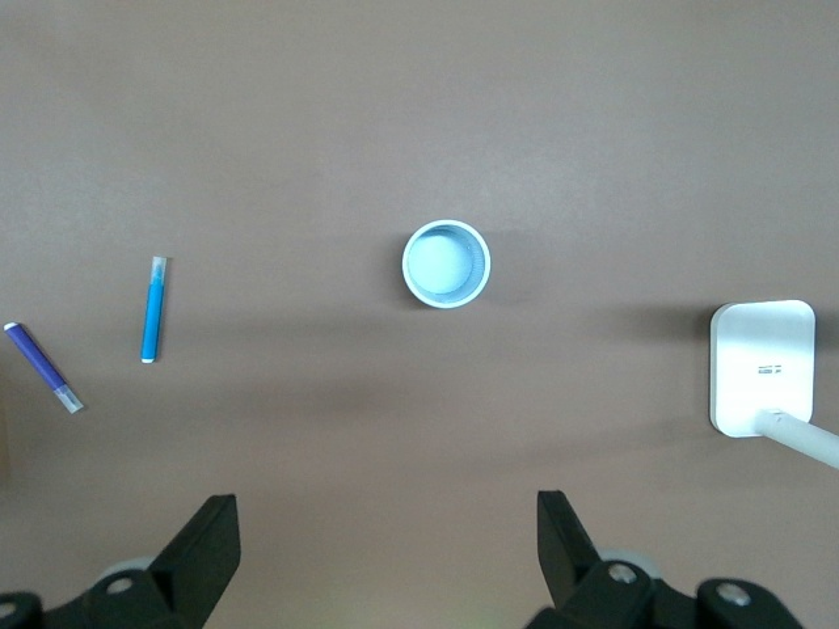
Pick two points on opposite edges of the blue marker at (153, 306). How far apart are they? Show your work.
True size ≈ 13.0 cm
Edge pixels: (147, 362), (160, 257)
Size in the image = √((160 − 147)² + (362 − 257)²) = 106 px
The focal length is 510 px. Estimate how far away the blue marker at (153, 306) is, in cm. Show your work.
Depth = focal length × true size ÷ size in the image = 510 × 13.0 ÷ 106 = 62.5 cm
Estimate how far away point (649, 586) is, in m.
0.100
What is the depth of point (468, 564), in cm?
66.7
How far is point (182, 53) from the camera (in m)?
0.579
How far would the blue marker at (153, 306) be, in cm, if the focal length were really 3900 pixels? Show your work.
Depth = focal length × true size ÷ size in the image = 3900 × 13.0 ÷ 106 = 478.3 cm
